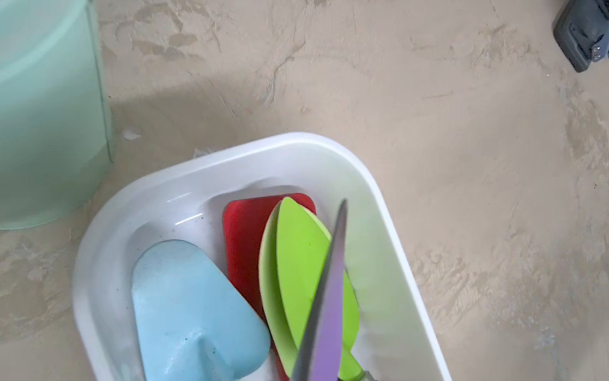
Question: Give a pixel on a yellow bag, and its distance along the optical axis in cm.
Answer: I can't find the yellow bag in this picture.

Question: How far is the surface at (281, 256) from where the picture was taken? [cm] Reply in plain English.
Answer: Estimated at 20.5 cm.

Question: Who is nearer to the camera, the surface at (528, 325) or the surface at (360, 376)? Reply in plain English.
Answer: The surface at (360, 376) is closer.

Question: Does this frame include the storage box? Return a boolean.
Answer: true

